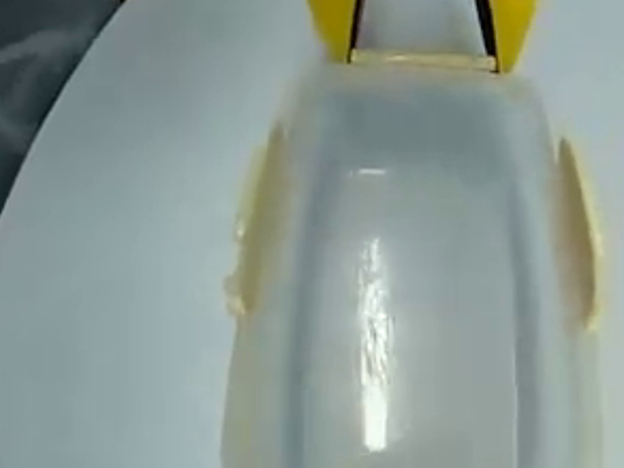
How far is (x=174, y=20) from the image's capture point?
370 mm

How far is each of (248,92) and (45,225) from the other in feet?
0.527

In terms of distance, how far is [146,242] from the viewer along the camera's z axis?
0.244m

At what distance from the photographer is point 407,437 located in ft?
0.471

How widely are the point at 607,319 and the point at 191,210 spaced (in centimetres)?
22.9

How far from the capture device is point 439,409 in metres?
0.147

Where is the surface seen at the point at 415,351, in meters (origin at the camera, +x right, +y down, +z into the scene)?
(0.038, 0.044, 0.161)

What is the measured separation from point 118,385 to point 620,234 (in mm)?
278

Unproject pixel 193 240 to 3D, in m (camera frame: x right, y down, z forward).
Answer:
(-0.064, 0.002, 0.239)

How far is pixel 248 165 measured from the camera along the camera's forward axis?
0.260m

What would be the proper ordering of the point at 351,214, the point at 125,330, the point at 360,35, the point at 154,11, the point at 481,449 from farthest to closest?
the point at 154,11 → the point at 360,35 → the point at 125,330 → the point at 351,214 → the point at 481,449

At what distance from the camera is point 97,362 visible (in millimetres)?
212

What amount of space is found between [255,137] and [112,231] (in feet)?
0.334

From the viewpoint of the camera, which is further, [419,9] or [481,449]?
[419,9]

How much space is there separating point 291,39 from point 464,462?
0.996 ft

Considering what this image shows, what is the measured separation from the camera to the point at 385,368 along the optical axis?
159 mm

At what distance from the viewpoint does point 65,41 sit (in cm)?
36.7

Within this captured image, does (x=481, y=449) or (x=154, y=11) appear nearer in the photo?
(x=481, y=449)

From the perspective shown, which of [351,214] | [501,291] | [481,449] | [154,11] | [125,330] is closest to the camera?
[481,449]

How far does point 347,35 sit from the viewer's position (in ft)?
0.594

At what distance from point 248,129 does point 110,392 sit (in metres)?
0.170

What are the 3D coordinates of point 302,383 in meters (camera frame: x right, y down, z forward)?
(-0.005, 0.055, 0.162)

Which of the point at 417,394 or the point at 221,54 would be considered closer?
the point at 417,394
